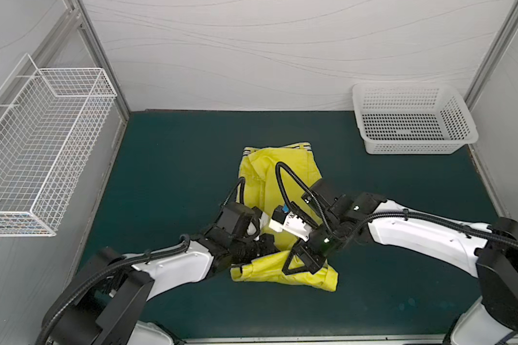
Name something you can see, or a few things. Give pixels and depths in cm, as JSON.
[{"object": "white plastic perforated basket", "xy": [434, 119], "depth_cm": 121.4}]
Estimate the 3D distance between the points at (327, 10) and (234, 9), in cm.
25.7
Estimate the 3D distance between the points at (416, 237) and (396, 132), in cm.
68.4
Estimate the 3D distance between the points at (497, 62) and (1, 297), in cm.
138.4
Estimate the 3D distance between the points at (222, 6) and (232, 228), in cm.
61.1
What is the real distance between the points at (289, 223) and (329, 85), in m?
0.586
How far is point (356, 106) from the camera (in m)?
1.130
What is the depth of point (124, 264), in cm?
49.2
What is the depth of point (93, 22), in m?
0.994
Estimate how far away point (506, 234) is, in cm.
47.6
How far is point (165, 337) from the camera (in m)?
0.629
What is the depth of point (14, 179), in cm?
68.5
